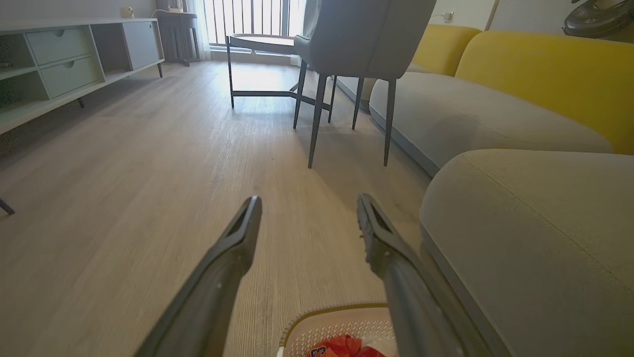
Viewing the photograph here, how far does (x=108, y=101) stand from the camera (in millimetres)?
1759

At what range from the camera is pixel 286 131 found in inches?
59.39

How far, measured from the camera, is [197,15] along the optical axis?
306.0 cm

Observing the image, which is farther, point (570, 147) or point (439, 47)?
point (439, 47)

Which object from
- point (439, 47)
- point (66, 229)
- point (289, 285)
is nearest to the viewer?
point (289, 285)

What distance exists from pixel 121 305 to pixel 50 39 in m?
1.479

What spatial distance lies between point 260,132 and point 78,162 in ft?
2.824

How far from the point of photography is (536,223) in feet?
1.336

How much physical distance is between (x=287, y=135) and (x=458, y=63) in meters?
1.428

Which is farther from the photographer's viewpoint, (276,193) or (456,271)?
(276,193)

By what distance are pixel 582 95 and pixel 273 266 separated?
57.89 inches

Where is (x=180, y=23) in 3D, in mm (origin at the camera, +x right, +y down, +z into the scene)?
(-1719, -1866, 3016)

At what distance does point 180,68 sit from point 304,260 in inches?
125.26

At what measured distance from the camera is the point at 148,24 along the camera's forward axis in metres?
2.090

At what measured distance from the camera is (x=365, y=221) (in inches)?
3.81

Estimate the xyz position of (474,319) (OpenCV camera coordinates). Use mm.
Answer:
(354, 333, 525)

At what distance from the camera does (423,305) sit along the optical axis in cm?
6.1

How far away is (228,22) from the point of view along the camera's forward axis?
138.61 inches

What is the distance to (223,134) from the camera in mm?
1399

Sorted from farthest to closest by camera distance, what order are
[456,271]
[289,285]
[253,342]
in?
[289,285] > [456,271] > [253,342]

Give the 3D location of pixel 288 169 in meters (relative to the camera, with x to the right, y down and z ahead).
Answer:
(-0.127, -0.003, 1.118)

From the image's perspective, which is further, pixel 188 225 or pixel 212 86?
pixel 212 86

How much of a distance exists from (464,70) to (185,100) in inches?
83.31
